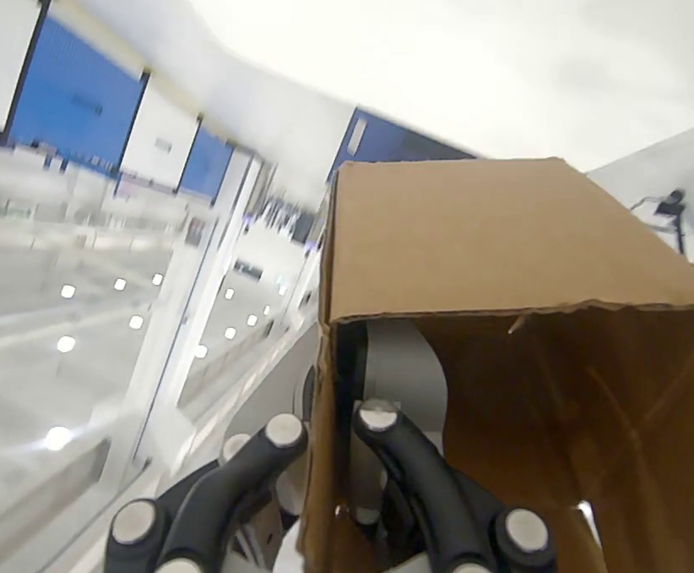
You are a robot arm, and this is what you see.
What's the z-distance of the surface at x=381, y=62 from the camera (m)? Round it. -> 0.52 m
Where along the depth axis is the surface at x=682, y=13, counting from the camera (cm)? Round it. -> 27 cm
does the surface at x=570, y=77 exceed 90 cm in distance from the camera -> nope
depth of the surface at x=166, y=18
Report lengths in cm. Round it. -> 259 cm
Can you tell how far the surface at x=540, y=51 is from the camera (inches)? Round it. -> 15 in
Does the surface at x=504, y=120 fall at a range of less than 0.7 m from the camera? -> yep
